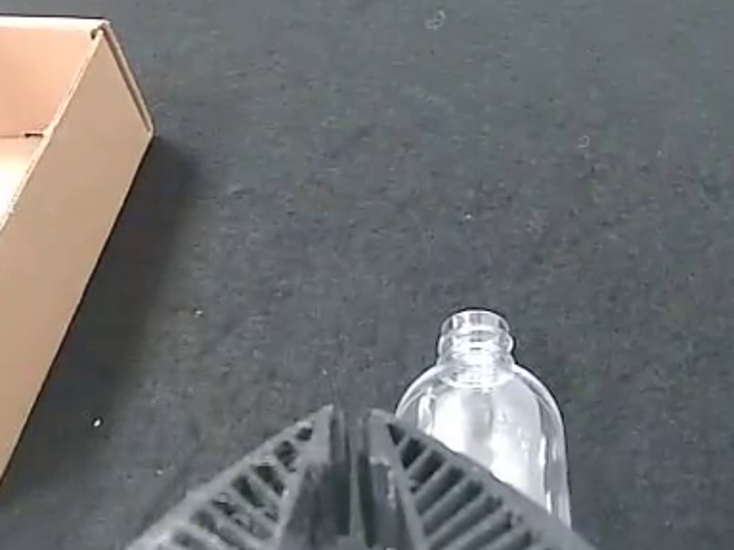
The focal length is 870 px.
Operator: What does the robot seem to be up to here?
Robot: Probably picking up a clear bottle
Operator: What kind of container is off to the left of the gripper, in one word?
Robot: Box
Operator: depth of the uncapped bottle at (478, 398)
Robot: Estimated at 8.1 in.
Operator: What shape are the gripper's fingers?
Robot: They are wedge-shaped, narrowing to a tip and lined with slanted ribs.
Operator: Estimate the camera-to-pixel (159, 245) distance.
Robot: The depth is 11.8 in.
